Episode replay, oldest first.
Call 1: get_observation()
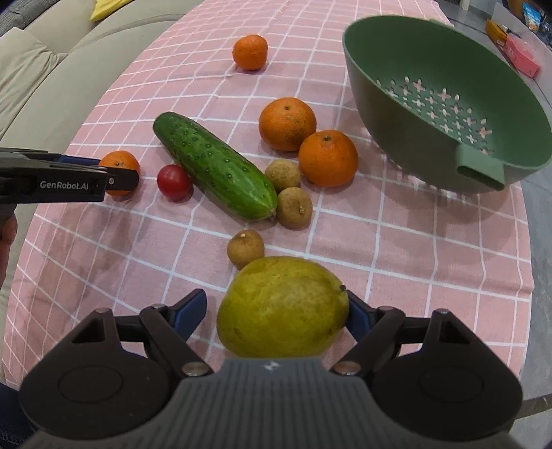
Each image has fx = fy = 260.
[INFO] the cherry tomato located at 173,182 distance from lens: 195 millimetres
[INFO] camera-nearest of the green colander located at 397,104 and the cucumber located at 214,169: The green colander
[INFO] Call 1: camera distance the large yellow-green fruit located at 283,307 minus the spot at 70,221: -129 millimetres
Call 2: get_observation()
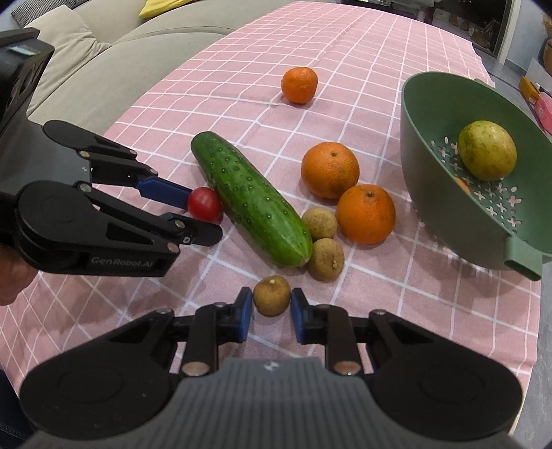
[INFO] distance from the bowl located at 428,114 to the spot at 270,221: 195 millimetres
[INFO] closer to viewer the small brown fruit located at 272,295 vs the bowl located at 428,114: The small brown fruit
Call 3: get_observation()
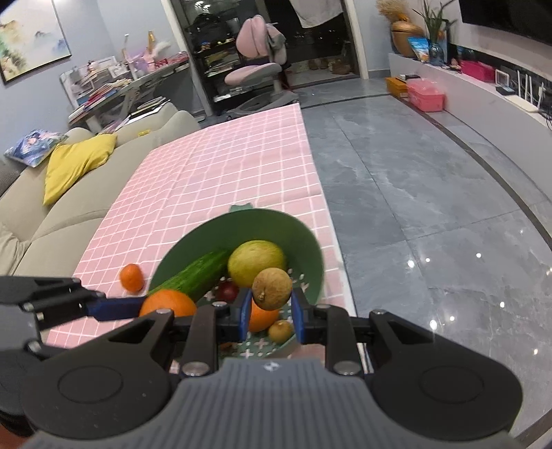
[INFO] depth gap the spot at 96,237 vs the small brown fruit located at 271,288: 426 millimetres
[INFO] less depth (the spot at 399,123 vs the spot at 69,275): The spot at 69,275
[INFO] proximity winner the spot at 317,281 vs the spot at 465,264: The spot at 317,281
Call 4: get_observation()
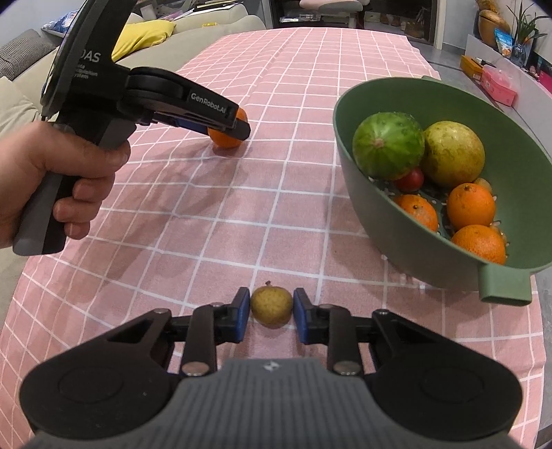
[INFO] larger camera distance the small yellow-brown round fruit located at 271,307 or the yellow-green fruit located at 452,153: The yellow-green fruit
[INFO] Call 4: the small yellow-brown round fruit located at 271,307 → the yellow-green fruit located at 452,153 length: 182 millimetres
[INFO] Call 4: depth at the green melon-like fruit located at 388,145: 93 millimetres
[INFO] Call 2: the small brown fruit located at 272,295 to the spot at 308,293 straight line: 34 millimetres
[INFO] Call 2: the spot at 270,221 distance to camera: 162 millimetres
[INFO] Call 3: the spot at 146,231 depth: 504 millimetres
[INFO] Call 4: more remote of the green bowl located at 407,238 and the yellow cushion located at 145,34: The yellow cushion
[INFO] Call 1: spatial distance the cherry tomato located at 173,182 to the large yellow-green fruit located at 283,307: 146 millimetres
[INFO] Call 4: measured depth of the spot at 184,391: 45 millimetres
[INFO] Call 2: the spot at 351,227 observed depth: 174 millimetres
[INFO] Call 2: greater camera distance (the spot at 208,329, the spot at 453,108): The spot at 453,108
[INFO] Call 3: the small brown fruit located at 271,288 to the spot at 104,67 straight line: 2417 millimetres
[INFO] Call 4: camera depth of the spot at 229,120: 166 millimetres
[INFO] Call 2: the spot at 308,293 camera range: 174 millimetres
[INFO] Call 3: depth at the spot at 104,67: 1494 millimetres
